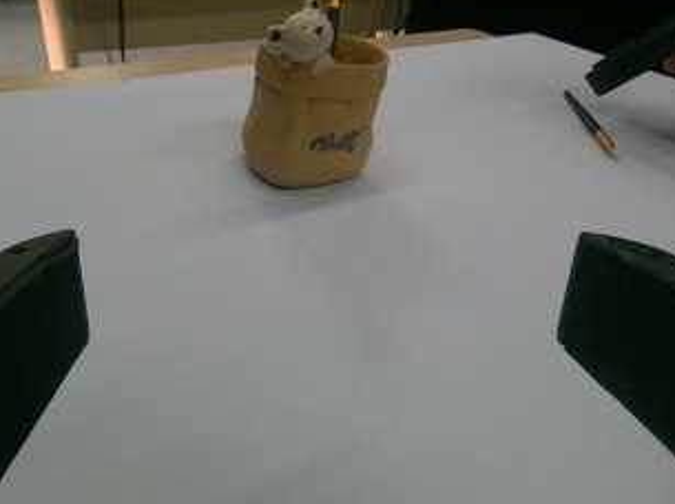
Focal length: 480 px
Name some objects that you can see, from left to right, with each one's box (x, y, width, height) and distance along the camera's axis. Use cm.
- brown pen holder: [241, 35, 149, 153]; 27.4 cm
- black pencil: [564, 91, 56, 68]; 40.0 cm

